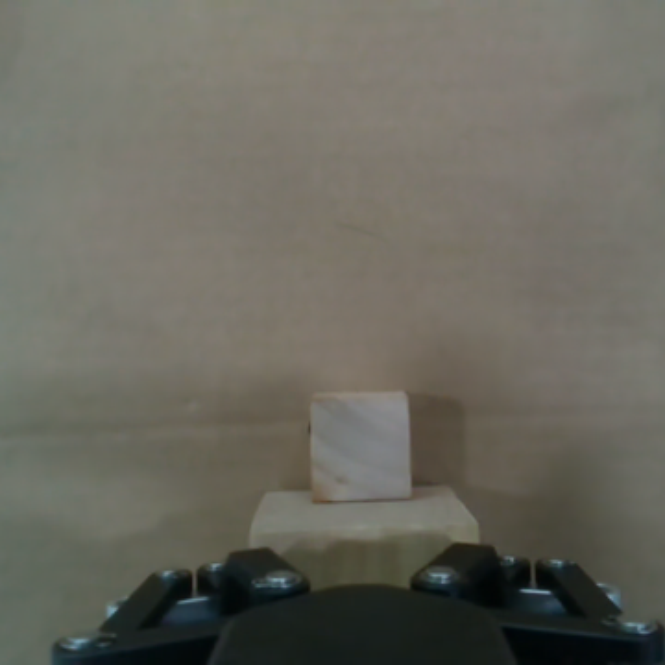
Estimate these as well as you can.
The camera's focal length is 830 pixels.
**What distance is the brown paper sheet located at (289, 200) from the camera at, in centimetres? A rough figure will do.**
Around 28 centimetres.

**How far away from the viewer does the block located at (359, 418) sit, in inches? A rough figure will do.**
Around 8 inches.

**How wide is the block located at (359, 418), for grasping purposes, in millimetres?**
Around 25 millimetres.

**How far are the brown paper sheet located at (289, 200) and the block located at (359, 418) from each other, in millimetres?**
Around 98 millimetres.

